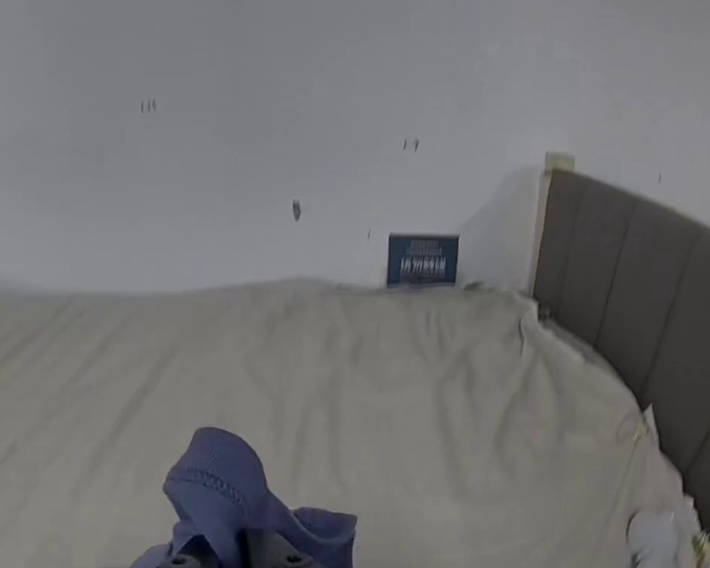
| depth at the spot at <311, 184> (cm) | 100 |
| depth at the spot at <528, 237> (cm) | 108 |
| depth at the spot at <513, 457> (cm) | 50 |
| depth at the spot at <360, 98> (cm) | 94 |
